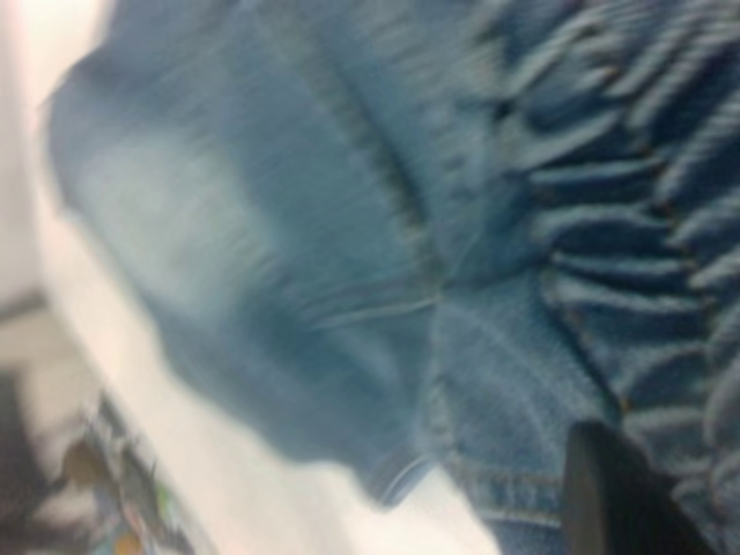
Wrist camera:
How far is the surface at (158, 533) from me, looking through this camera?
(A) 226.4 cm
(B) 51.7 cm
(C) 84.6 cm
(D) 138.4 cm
(A)

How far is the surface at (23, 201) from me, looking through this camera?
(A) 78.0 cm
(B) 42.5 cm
(A)

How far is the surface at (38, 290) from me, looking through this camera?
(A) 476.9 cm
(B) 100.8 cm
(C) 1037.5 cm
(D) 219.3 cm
(B)

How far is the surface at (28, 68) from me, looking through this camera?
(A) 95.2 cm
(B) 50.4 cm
(B)

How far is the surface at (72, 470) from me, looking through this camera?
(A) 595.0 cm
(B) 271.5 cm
(B)

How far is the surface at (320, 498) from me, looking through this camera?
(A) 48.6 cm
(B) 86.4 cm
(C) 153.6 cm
(A)

